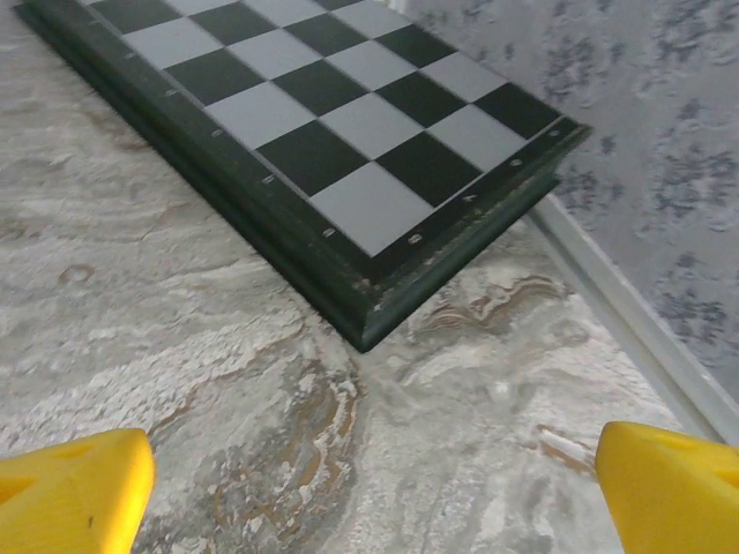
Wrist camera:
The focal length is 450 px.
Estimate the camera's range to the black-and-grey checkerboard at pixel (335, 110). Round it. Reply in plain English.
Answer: Looks like 0.24m.
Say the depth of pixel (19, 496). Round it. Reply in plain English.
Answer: Close to 0.06m.
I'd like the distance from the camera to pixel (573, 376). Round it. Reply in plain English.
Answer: Looks like 0.21m.
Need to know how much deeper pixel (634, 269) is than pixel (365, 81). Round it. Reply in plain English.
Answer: It's 0.05m deeper.
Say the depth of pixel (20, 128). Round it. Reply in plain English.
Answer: Depth: 0.26m.
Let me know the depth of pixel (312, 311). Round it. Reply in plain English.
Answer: Estimated at 0.21m.
